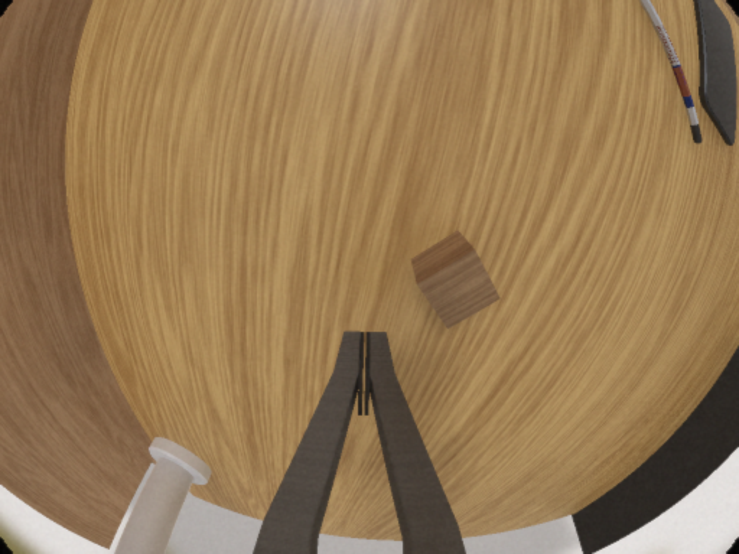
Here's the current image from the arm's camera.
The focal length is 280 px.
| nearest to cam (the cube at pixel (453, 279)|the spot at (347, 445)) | cube at pixel (453, 279) |
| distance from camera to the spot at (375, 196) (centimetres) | 12 |
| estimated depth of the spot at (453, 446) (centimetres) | 20 |
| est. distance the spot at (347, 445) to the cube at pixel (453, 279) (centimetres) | 17 |
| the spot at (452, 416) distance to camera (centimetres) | 18 |
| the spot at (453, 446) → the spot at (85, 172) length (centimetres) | 35 |
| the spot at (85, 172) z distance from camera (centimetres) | 11 |
